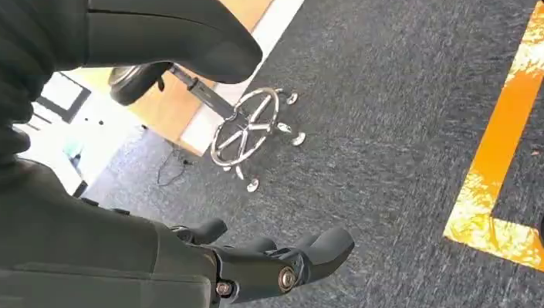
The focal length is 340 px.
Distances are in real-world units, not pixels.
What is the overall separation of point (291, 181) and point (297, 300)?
1.025ft

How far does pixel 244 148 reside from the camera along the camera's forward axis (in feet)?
3.661

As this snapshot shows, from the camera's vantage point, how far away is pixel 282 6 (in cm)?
142.2

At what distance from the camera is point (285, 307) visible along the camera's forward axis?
738mm

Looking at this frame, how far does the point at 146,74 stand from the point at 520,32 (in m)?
0.803

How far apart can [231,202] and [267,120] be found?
29.5 centimetres

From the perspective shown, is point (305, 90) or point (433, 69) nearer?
point (433, 69)

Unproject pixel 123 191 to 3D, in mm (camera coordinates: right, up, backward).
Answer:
(-842, -213, -1855)

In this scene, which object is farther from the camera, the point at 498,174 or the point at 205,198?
the point at 205,198

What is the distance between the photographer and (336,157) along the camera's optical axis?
33.68 inches

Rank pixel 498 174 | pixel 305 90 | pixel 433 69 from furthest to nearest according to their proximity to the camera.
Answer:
pixel 305 90
pixel 433 69
pixel 498 174

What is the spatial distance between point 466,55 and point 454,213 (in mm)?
366

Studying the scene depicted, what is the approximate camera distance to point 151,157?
6.013 ft

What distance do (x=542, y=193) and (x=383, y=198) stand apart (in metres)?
0.263

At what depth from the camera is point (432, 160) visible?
67.7cm

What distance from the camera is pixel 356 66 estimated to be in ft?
3.181

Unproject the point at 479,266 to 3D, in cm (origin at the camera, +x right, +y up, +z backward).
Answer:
(32.9, -17.9, -53.9)

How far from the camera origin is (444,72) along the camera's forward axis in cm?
75.7

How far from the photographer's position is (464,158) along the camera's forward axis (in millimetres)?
638

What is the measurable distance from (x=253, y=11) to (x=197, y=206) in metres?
0.842

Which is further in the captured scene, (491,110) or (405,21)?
(405,21)

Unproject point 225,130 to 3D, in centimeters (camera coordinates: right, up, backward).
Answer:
(-17.6, 9.1, -126.1)

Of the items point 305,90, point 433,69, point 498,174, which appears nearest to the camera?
point 498,174
